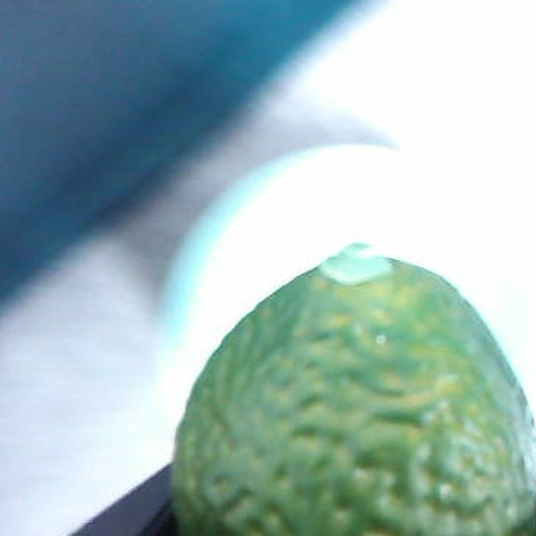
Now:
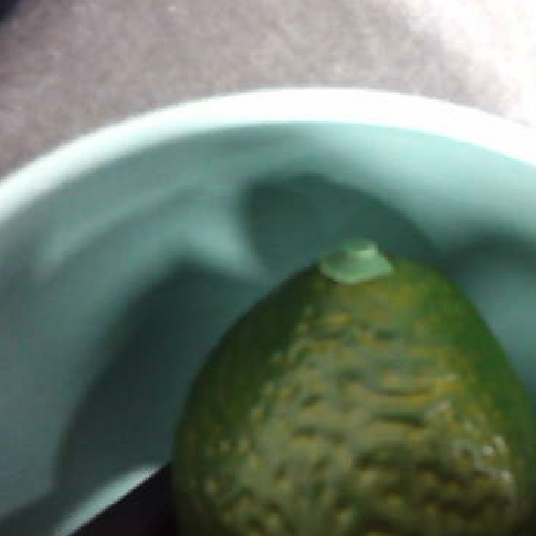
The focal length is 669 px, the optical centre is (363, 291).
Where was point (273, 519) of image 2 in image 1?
moved
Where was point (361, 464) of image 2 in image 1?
moved
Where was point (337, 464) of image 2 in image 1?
moved
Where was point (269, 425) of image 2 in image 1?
moved
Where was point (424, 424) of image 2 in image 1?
moved
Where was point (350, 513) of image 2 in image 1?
moved
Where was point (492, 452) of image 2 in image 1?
moved
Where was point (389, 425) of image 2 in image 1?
moved
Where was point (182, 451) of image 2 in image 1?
on the gripper
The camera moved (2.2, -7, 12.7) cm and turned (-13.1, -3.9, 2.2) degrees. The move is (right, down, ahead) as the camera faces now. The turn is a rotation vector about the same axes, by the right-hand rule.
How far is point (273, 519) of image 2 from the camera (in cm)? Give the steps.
Same point in image 1: it moved, so can't triangulate
Depth by eye ≈ 7.3 cm
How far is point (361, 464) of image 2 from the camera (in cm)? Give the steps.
Same point in image 1: it moved, so can't triangulate
Depth by eye ≈ 7.3 cm
